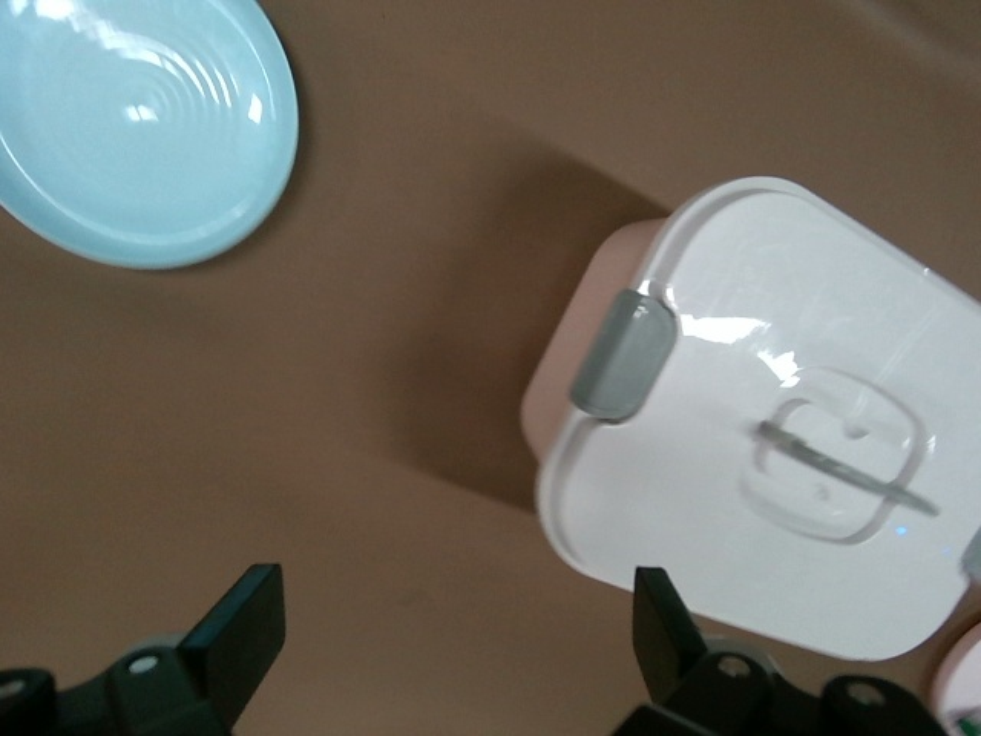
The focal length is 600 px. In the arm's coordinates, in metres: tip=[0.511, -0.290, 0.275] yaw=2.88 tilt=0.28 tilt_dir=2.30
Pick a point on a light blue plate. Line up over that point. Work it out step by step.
Light blue plate: at (150, 123)
Where the gripper would land: (388, 372)
Error right in the picture ≈ -0.131 m
Error up in the picture ≈ 0.166 m
Picture right, in the arm's axes = (cos(yaw), sin(yaw)) = (cos(2.88), sin(2.88)) = (-0.966, 0.259)
Picture up, in the arm's axes = (-sin(yaw), cos(yaw)) = (-0.259, -0.966)
Move = error right × picture right + error up × picture up = -0.131 × (-0.966, 0.259) + 0.166 × (-0.259, -0.966) = (0.084, -0.194) m
New position = tip + move = (0.511, -0.290) + (0.084, -0.194) = (0.595, -0.484) m
Distance to move = √(0.084² + (-0.194)²) = 0.211 m
Already lined up (within 0.02 m)? 0.211 ≥ 0.02, so no
